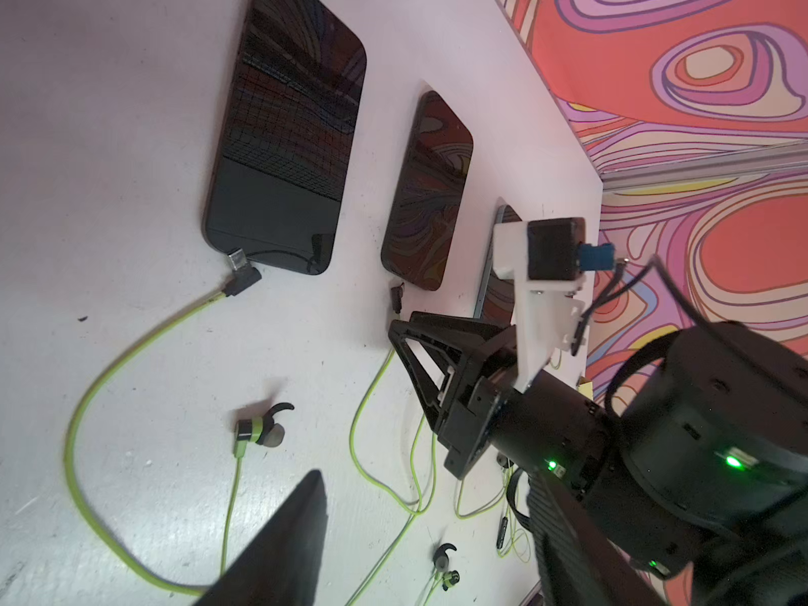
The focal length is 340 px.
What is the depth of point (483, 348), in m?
0.215
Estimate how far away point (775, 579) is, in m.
0.147
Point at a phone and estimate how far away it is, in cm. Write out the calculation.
Location: (301, 61)
Edge pixels: (225, 120), (351, 144)
Size in pixels = √((351 − 225)² + (144 − 120)²) = 128 px
True size ≈ 7.4 cm
Depth = focal length × true size / size in pixels = 340 × 7.4 / 128 = 19.7 cm
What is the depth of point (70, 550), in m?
0.138
